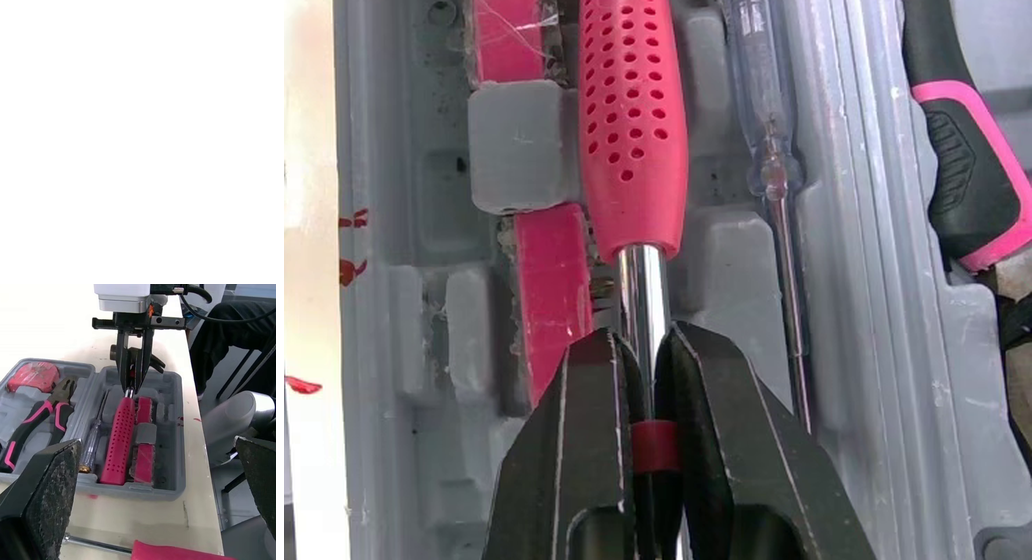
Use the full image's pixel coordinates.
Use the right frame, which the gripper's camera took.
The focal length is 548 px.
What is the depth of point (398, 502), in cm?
12.7
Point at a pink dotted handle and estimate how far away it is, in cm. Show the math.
Pixel: (631, 132)
Edge pixels: (578, 121), (684, 117)
Size in the image = √((684 − 578)² + (121 − 117)²) = 106 px
Real size ≈ 2.1 cm
Distance from the camera = focal length × real size ÷ size in the image = 548 × 2.1 ÷ 106 = 10.9 cm
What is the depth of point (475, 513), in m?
0.128
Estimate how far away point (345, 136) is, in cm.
12.8
